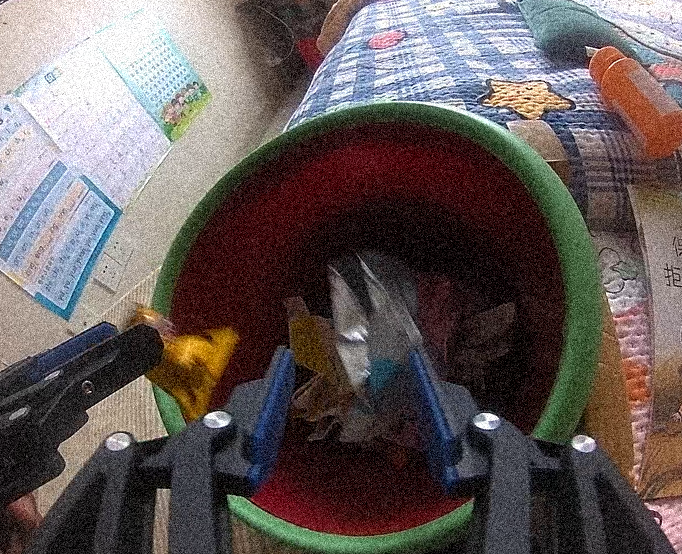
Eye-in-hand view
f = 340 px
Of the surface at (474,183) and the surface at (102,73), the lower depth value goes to the surface at (474,183).
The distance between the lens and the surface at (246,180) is 21.9 cm.
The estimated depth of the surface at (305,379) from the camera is 27.5 cm.
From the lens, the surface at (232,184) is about 21.7 cm away.
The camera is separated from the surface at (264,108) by 175.3 cm.
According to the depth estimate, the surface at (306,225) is 27.0 cm from the camera.
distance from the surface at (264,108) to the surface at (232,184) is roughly 182.4 cm
